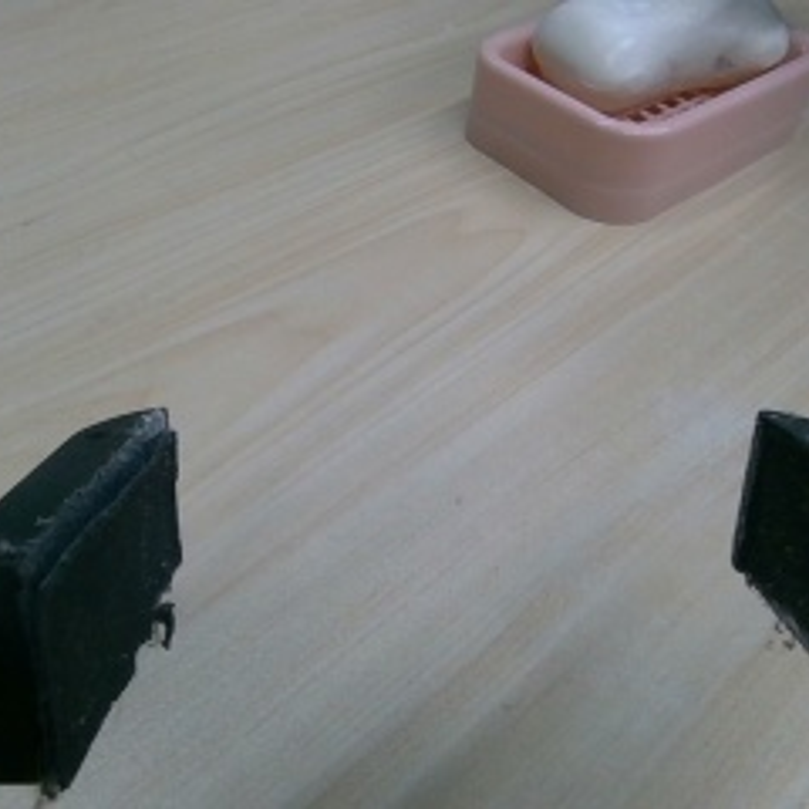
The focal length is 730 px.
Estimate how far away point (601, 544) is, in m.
0.172
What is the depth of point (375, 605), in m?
0.161
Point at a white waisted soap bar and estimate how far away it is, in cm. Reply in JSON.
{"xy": [625, 52], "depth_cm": 24.2}
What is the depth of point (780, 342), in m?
0.217
